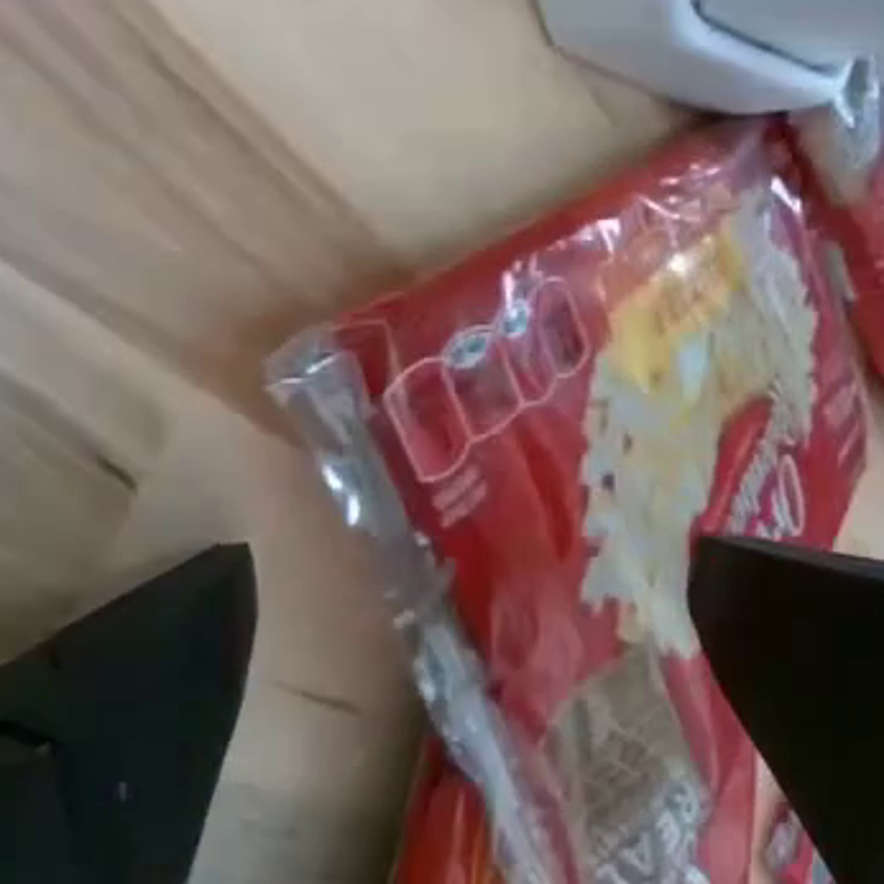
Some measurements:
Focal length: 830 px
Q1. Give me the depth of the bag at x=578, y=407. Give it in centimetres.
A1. 13.0 cm

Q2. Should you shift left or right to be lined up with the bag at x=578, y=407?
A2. right

